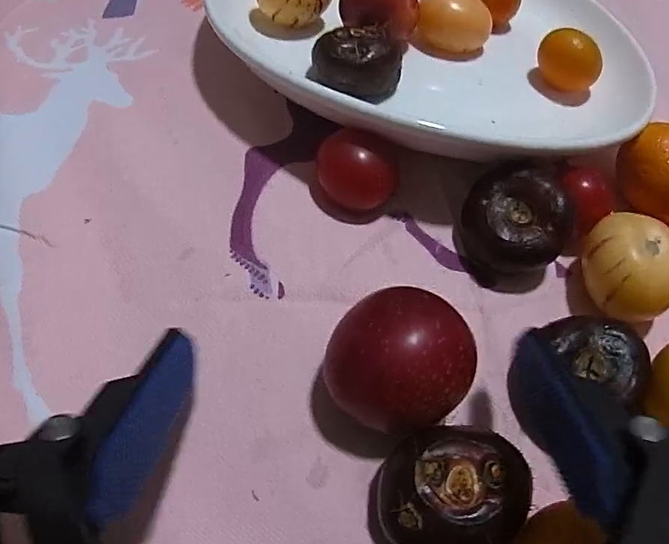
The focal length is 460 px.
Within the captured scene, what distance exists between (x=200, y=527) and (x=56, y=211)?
12.4cm

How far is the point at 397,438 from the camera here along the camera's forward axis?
0.127 meters

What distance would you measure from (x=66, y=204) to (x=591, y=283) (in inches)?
7.77

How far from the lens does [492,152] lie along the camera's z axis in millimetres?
151

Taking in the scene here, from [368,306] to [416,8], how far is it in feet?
0.545

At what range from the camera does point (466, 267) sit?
0.161m

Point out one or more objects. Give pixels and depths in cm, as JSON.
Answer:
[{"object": "pink tablecloth", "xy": [75, 289], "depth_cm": 13.9}, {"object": "large red plum", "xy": [401, 358], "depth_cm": 10.7}, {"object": "dark purple fruit", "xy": [452, 495], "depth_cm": 9.9}]

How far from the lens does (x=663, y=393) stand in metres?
0.115

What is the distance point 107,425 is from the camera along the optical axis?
7.4 centimetres

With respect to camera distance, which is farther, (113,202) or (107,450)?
(113,202)

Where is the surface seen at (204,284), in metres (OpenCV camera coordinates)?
(-0.043, 0.005, 0.147)

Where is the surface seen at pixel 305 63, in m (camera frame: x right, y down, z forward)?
(-0.015, -0.100, 0.204)

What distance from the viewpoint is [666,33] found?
302 mm

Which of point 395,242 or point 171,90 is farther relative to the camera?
point 171,90

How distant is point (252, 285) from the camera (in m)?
0.150

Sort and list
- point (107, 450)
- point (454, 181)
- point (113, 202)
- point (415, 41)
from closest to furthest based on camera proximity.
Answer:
point (107, 450) < point (113, 202) < point (454, 181) < point (415, 41)

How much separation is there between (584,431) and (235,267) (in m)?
0.116

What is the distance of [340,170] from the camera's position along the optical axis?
15.7 cm
